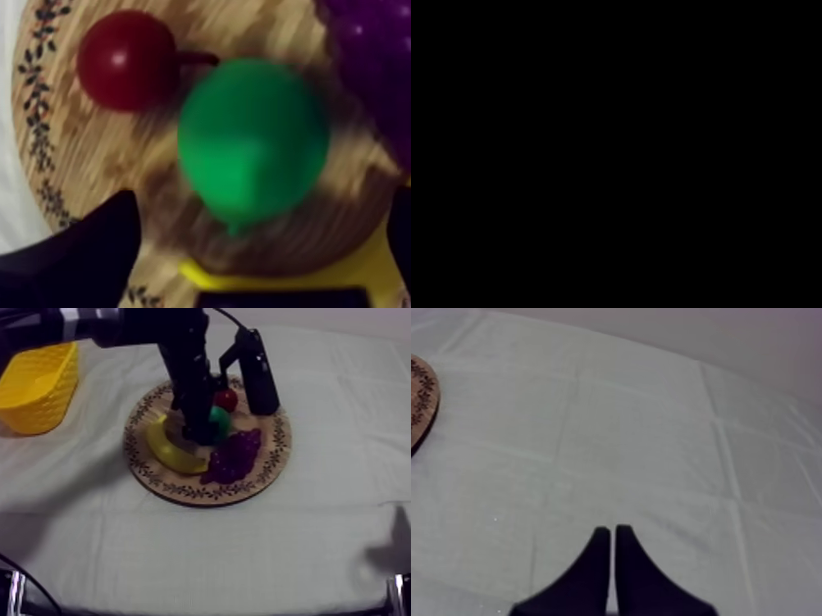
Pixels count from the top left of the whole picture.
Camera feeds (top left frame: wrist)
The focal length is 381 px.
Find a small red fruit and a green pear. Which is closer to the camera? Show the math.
Small red fruit: at (127, 58), depth ≈ 15.8 cm
Green pear: at (253, 143), depth ≈ 13.7 cm
Comparison: 13.7 < 15.8
Answer: green pear
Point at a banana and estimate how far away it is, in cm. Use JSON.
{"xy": [319, 272], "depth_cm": 21.2}
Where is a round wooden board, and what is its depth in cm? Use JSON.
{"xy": [54, 135], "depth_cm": 22.3}
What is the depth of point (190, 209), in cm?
22.3
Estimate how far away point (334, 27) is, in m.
0.145
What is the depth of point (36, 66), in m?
0.212
